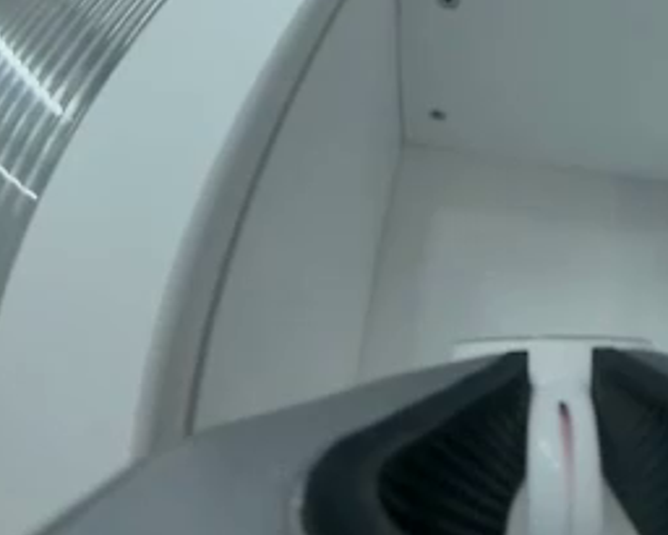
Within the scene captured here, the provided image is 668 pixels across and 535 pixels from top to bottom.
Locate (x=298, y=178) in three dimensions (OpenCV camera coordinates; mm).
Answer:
(-15, -34, 165)

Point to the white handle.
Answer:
[554, 502]

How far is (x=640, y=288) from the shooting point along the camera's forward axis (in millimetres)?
308

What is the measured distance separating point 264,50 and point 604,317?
34.6cm

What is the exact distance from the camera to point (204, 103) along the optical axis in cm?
12.1

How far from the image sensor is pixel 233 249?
0.128 meters

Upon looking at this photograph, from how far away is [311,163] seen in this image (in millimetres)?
174

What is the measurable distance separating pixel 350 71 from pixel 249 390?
0.477 ft

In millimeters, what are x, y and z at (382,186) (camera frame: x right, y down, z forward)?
(38, -67, 338)

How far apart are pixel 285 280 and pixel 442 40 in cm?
20.5

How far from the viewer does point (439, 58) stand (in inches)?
10.71

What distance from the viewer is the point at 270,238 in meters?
0.151

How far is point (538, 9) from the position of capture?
19.5 cm

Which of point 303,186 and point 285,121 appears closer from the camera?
point 285,121

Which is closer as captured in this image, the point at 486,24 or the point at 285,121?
the point at 285,121

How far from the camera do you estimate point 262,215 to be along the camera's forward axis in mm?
141

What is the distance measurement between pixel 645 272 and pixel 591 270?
62 millimetres

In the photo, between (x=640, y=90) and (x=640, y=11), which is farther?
(x=640, y=90)
